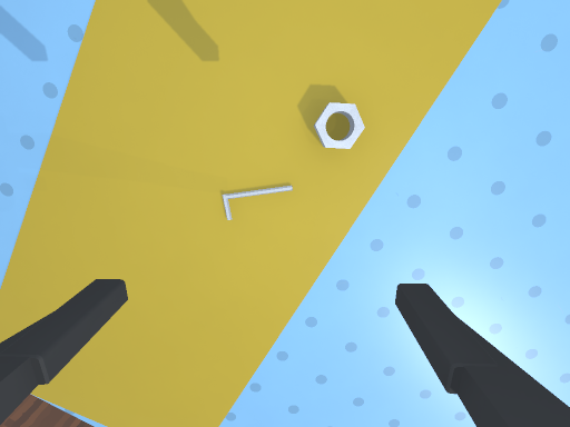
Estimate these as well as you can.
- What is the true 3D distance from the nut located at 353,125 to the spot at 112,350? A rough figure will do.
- 25 centimetres
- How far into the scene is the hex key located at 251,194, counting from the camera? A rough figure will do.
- 19 centimetres
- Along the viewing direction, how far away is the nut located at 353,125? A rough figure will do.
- 17 centimetres
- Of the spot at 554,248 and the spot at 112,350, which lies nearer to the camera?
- the spot at 554,248
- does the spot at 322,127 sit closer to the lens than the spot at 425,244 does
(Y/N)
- Y
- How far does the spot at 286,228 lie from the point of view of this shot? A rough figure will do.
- 20 centimetres
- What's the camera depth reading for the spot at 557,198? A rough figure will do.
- 19 centimetres
